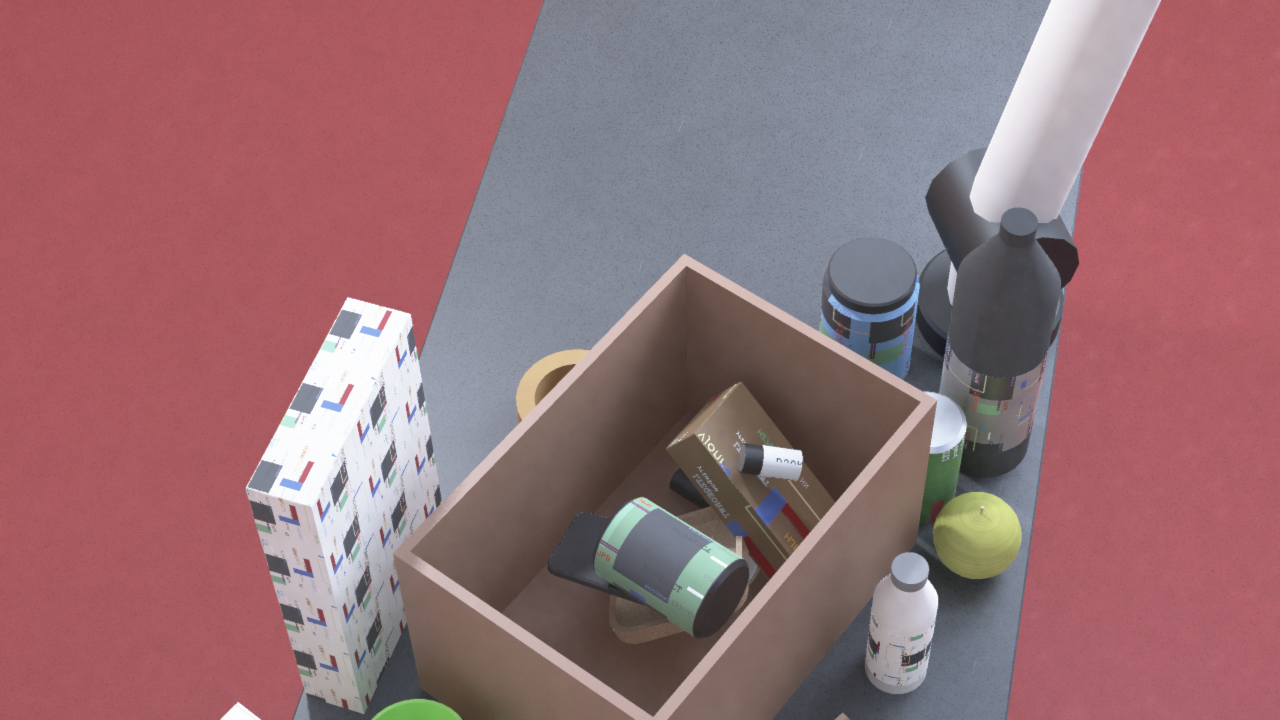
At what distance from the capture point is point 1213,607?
2.990 meters

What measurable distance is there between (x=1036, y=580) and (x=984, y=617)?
1.093m

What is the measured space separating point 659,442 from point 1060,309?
404 mm

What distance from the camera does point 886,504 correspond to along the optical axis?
1858 mm

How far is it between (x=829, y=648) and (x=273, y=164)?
1.819m

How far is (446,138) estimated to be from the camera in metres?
3.528

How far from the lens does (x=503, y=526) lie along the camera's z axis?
187.5cm

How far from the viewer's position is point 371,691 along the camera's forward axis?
1.915m

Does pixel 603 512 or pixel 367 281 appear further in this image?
pixel 367 281

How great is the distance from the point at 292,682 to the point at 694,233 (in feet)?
3.437

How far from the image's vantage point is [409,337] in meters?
1.771

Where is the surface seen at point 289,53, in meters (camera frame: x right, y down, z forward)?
(-0.574, -0.502, 3.648)

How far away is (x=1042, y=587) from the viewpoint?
3014 mm

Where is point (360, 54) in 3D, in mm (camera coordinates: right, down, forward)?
(-457, -500, 3644)

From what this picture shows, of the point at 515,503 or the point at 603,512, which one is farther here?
the point at 603,512

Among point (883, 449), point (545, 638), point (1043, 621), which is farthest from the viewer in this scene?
point (1043, 621)

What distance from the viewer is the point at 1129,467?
123.15 inches
